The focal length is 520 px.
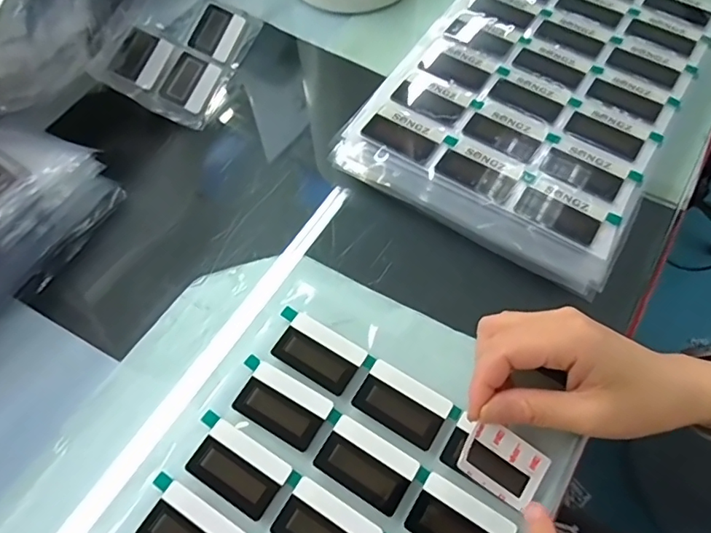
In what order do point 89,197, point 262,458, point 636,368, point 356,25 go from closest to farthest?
point 636,368, point 262,458, point 89,197, point 356,25

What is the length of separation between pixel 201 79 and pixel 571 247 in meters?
0.331

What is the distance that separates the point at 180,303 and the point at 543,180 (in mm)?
265

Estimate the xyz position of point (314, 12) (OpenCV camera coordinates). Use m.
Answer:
(-0.039, -0.246, 0.503)

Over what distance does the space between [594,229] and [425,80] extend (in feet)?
0.552

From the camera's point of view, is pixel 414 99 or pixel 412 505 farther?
pixel 414 99

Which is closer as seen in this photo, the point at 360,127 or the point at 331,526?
the point at 331,526

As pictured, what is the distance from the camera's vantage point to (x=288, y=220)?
38.4 centimetres

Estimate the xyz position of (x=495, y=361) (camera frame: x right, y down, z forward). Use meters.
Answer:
(0.075, 0.051, 0.273)

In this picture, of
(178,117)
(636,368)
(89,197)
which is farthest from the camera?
(178,117)

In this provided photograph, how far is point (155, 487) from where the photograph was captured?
299mm

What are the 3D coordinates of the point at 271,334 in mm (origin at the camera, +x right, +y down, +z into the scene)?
(-55, 45, 340)

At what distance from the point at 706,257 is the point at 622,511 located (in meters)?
0.683

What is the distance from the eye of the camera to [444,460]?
0.981ft

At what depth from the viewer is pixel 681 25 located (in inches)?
16.37

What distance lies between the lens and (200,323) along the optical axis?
35.3 centimetres

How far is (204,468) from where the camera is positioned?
0.990 ft

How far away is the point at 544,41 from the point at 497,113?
0.091 m

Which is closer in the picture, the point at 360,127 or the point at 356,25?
the point at 360,127

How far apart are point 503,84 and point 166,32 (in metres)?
0.288

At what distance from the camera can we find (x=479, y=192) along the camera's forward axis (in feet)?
1.144

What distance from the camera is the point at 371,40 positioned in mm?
506

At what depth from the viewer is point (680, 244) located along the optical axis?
4.155 feet
